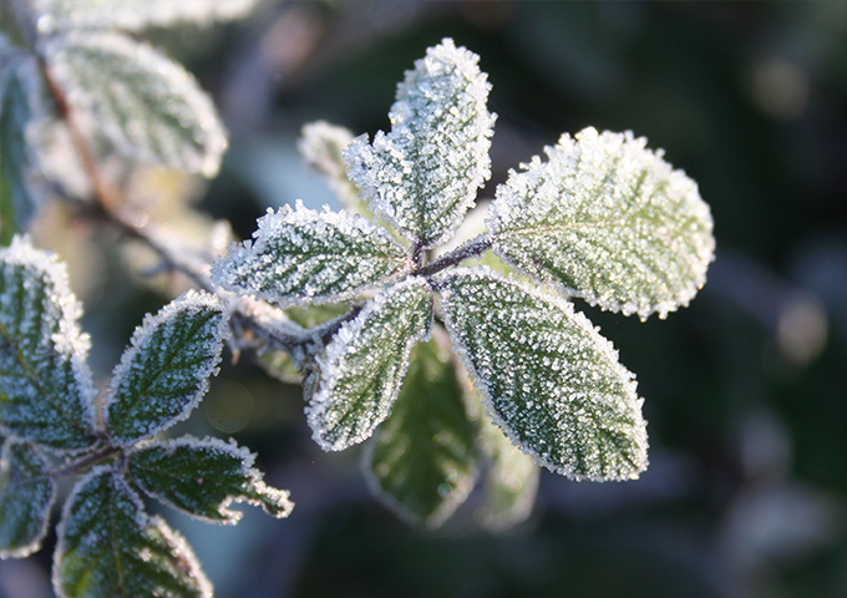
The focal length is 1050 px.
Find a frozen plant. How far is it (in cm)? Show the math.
Location: (481, 308)
Edges: (219, 285), (713, 252)
Apparent size = √((713 − 219)² + (285 − 252)²) = 495 px
Physical size ≈ 8.3 cm
Distance from the camera = focal length × physical size / apparent size = 1050 × 8.3 / 495 = 17.6 cm
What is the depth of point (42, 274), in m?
0.196
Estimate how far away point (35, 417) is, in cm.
19.3
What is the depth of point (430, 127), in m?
0.176
